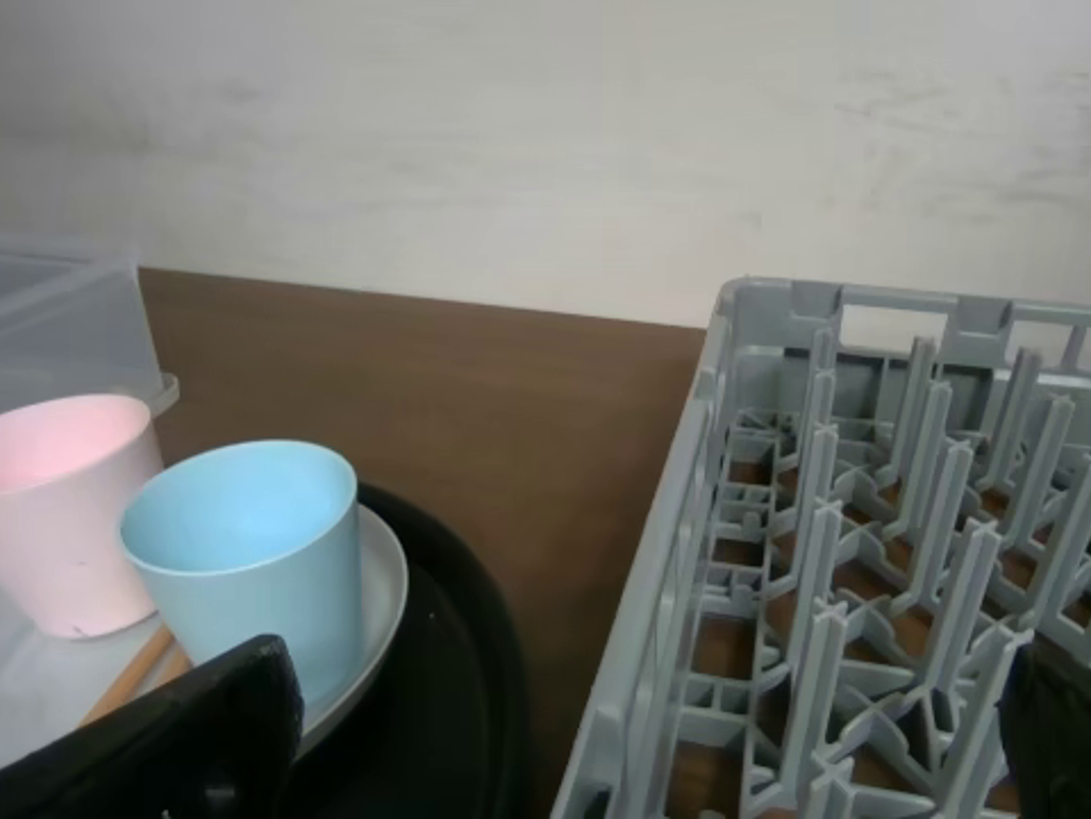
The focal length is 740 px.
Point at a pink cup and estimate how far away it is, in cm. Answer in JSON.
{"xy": [64, 576], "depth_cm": 28.7}
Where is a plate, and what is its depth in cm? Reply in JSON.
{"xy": [19, 681], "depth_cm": 29.3}
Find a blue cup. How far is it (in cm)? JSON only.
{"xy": [239, 524], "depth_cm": 28.9}
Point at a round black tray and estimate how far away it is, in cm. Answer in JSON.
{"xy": [421, 754], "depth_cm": 27.0}
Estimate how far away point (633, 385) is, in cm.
54.4
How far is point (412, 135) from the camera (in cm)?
61.7
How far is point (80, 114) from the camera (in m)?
0.68
